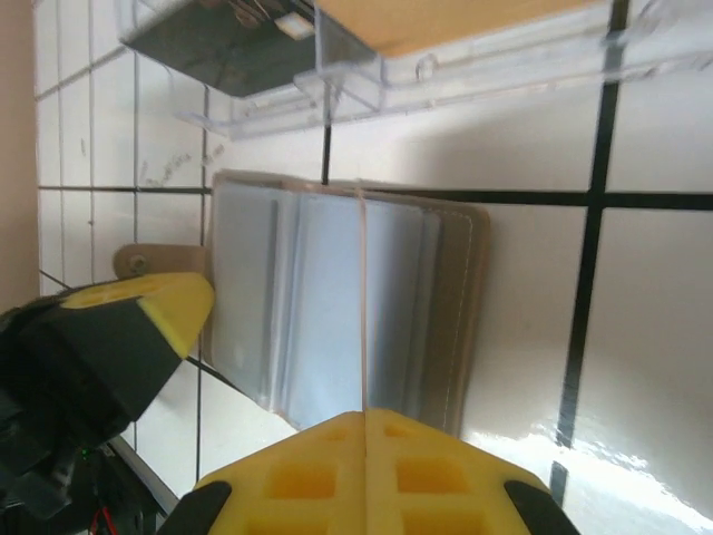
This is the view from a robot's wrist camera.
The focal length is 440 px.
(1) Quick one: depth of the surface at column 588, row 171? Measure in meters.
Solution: 0.108 m
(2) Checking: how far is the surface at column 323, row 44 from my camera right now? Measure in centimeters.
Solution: 13.1 cm
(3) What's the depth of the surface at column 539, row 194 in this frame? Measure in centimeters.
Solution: 11.6 cm
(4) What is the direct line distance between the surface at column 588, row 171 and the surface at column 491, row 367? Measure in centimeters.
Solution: 5.9 cm
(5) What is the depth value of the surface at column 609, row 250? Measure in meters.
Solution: 0.105 m
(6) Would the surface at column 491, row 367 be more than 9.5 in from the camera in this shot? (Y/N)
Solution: N
